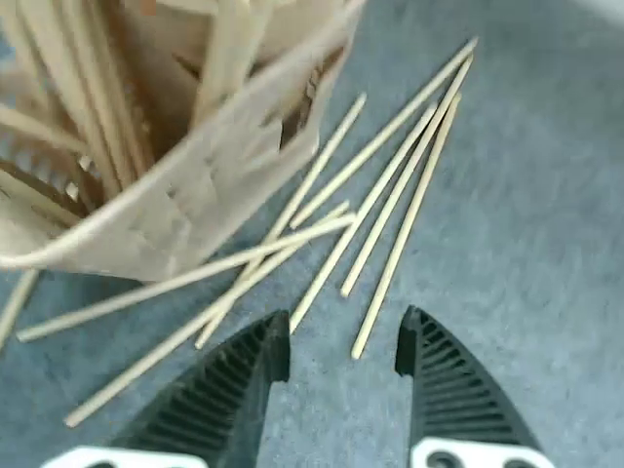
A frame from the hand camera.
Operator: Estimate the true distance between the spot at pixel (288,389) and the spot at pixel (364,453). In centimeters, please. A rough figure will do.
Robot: About 6 centimeters
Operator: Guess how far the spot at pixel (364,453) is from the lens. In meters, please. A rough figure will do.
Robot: About 0.25 meters
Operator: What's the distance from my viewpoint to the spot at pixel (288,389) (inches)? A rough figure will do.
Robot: About 10 inches
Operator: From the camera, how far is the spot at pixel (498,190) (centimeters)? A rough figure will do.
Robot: About 30 centimeters
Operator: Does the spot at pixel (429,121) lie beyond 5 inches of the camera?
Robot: Yes
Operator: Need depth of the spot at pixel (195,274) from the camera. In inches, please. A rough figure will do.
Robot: About 10 inches
